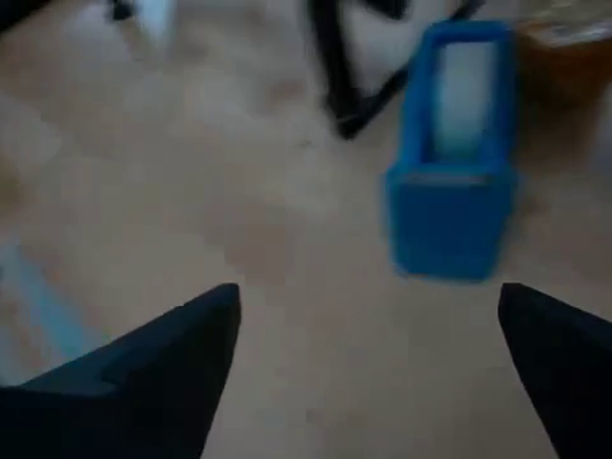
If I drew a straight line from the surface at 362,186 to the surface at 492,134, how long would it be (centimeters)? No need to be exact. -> The Euclidean distance from the surface at 362,186 to the surface at 492,134 measures 8 centimeters.
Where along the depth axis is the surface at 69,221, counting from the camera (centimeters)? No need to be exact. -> The camera is separated from the surface at 69,221 by 27 centimeters.
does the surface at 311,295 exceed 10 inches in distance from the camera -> No.
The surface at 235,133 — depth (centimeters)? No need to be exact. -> The camera sees the surface at 235,133 at a depth of 28 centimeters.
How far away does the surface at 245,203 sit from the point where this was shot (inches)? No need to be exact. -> From the lens, the surface at 245,203 is about 10 inches away.
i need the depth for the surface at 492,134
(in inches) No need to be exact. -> The z-distance from the camera to the surface at 492,134 is 6 inches.
